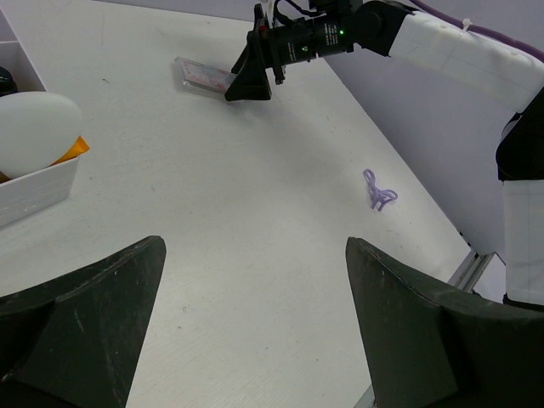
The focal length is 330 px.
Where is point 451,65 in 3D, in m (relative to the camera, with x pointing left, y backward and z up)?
(-0.234, -0.415, 0.179)

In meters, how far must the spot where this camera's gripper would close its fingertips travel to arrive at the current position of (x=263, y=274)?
0.289

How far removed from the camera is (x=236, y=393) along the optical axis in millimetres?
339

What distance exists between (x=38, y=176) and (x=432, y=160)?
814 millimetres

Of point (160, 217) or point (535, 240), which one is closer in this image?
point (160, 217)

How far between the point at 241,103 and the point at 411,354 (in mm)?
556

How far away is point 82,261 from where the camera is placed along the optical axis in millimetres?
328

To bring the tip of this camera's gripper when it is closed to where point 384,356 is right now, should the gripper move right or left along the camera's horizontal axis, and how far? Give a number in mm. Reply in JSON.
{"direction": "right", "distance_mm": 42}

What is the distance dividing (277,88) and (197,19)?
205 mm

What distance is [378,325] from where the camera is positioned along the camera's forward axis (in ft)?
0.352

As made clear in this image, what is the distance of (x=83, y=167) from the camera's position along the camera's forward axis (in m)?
0.378

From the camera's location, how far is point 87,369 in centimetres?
8.9

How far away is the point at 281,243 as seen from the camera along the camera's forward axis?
0.473 metres

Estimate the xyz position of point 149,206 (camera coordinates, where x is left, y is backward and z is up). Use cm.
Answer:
(13.8, -39.6, 0.1)

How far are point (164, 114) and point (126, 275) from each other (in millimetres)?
414

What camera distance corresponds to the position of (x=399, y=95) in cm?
82.8

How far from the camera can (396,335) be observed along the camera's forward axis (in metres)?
0.093

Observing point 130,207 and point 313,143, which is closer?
point 130,207

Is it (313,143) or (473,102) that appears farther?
(473,102)

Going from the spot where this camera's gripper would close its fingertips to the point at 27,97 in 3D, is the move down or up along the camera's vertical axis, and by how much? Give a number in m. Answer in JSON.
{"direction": "up", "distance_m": 0.101}

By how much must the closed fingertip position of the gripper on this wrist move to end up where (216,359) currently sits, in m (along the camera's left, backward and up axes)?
(0.046, -0.197, -0.142)

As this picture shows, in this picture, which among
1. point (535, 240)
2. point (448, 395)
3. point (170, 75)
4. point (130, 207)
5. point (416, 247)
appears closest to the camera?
point (448, 395)

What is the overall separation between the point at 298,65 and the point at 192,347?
2.148ft

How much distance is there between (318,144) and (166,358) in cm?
46.2

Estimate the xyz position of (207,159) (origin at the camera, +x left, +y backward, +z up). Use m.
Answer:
(0.083, -0.481, 0.069)

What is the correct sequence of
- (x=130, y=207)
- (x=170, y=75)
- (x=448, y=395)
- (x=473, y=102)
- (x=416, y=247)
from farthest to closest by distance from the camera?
(x=473, y=102)
(x=416, y=247)
(x=170, y=75)
(x=130, y=207)
(x=448, y=395)

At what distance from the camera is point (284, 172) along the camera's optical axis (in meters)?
0.552
